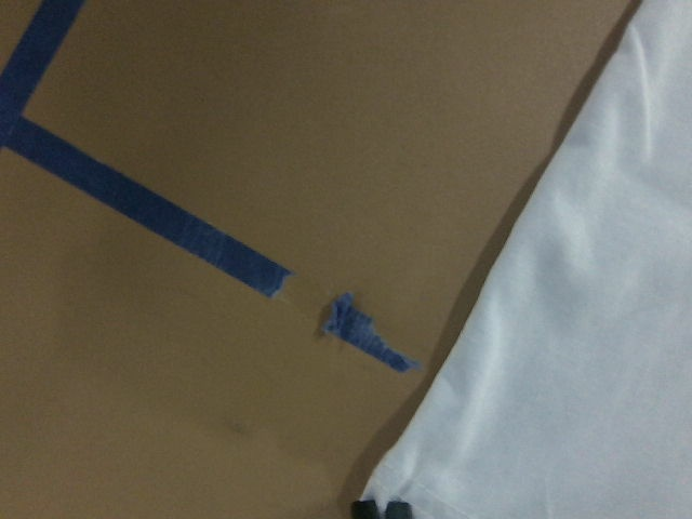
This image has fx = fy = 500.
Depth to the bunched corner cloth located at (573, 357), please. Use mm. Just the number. 173
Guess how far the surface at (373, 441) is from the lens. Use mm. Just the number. 167
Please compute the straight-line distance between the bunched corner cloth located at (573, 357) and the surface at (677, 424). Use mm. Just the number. 48
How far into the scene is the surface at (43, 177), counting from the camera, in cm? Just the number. 15.3
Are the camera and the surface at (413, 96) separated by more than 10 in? no
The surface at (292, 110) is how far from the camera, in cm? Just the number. 15.8
